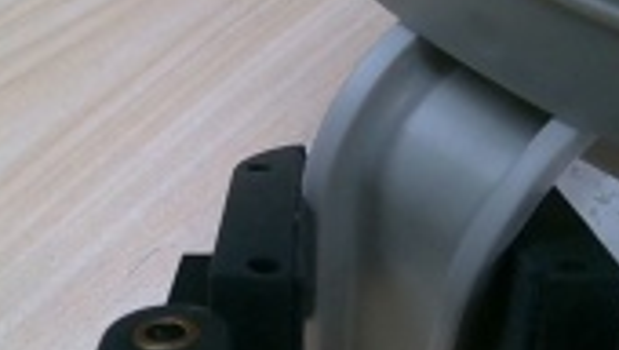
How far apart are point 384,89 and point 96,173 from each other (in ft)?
0.396

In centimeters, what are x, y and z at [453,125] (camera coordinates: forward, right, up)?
(8.6, 1.6, 0.5)

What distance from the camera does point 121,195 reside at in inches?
7.38

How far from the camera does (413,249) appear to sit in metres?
0.089

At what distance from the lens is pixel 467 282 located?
84 millimetres

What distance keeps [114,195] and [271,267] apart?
11.1 centimetres

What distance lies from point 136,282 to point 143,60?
71mm

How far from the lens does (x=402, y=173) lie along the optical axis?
8.8 cm

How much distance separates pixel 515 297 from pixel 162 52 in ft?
0.511

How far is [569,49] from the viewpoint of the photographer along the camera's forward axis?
0.071 m

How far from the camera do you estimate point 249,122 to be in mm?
200

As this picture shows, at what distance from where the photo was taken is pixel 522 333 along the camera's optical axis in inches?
3.21

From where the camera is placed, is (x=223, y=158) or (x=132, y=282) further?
(x=223, y=158)

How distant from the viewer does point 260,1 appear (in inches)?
9.04

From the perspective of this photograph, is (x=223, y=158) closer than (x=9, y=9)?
Yes

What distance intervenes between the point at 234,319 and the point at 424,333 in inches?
0.97

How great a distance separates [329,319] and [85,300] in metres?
0.086

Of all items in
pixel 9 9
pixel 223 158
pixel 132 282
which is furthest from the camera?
pixel 9 9

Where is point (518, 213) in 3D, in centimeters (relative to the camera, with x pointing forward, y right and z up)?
(8.1, 2.2, -0.4)

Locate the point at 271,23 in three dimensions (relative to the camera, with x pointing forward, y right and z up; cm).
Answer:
(22.3, -1.0, 4.2)

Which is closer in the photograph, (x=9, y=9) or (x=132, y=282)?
(x=132, y=282)

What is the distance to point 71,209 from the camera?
0.186 metres

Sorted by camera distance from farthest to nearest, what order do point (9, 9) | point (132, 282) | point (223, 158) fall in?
1. point (9, 9)
2. point (223, 158)
3. point (132, 282)
